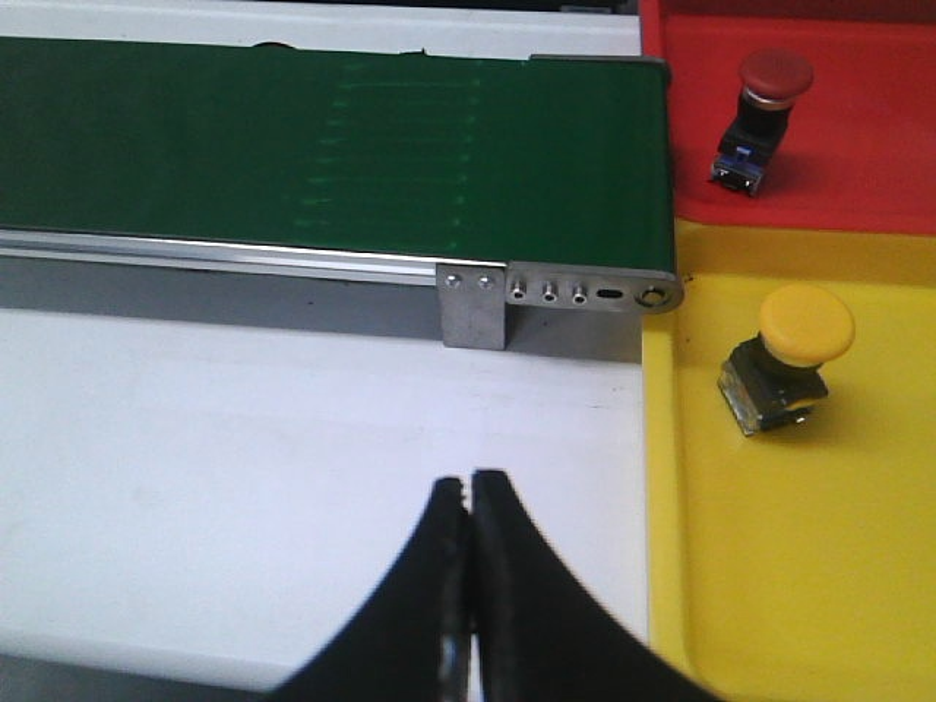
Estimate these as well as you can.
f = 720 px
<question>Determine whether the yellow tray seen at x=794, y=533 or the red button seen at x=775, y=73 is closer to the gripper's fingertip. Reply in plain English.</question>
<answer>The fingertips lie closer to one of the yellow tray seen at x=794, y=533 and the red button seen at x=775, y=73: the yellow tray.</answer>
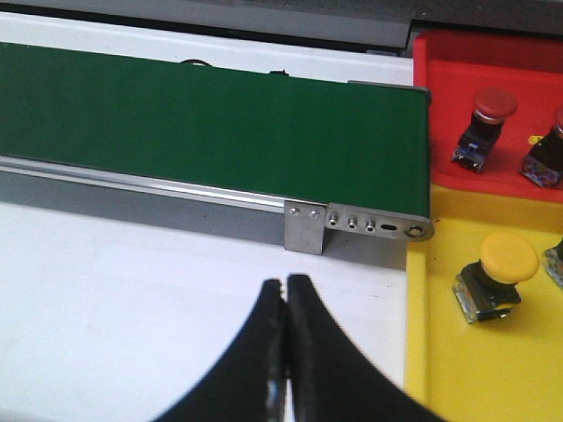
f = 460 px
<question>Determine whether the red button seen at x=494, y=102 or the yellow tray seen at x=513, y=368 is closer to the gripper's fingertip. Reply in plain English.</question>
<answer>The fingertips lie closer to one of the red button seen at x=494, y=102 and the yellow tray seen at x=513, y=368: the yellow tray.</answer>
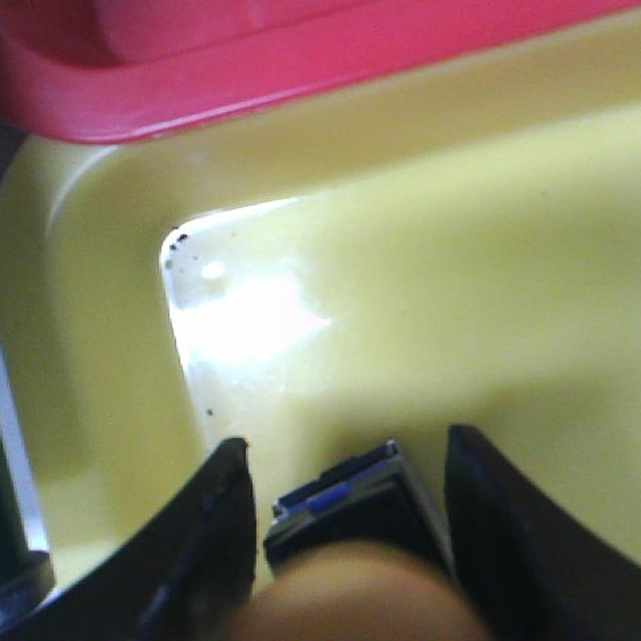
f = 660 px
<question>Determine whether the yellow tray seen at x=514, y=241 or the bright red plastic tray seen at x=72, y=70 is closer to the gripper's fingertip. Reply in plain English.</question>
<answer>The fingertips lie closer to one of the yellow tray seen at x=514, y=241 and the bright red plastic tray seen at x=72, y=70: the yellow tray.</answer>
